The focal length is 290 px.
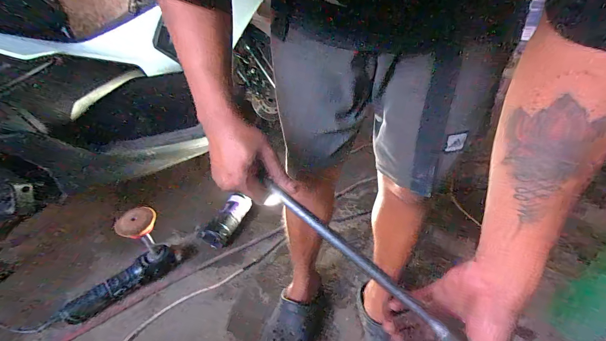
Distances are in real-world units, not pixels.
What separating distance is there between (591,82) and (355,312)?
70.9 cm

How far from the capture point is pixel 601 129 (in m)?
0.227

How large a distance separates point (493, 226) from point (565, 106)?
0.422ft

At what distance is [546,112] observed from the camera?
0.803ft

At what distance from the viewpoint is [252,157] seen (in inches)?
14.19

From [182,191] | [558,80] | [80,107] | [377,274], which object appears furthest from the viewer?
[182,191]

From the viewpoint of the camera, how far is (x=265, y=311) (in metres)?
0.761

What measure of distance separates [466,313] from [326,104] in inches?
12.92

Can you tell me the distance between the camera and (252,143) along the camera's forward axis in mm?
361

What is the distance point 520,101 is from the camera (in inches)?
10.52

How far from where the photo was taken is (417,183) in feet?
1.531

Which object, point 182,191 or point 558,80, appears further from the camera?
point 182,191

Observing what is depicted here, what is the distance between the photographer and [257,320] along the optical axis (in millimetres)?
749

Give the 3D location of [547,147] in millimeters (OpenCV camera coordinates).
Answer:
(208, -19, 250)

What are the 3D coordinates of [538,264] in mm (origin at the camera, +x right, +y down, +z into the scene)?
(218, 87, 272)

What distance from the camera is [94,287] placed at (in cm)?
78.0

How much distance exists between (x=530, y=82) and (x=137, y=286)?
92.9 centimetres

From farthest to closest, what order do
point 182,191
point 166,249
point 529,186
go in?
point 182,191 > point 166,249 > point 529,186

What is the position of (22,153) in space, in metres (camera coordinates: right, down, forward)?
(-0.647, -0.039, 0.679)

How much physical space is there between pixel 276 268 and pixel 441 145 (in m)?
0.615

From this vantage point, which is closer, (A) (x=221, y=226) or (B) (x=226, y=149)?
(B) (x=226, y=149)

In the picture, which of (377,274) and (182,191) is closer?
(377,274)

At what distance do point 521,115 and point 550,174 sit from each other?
0.183 ft
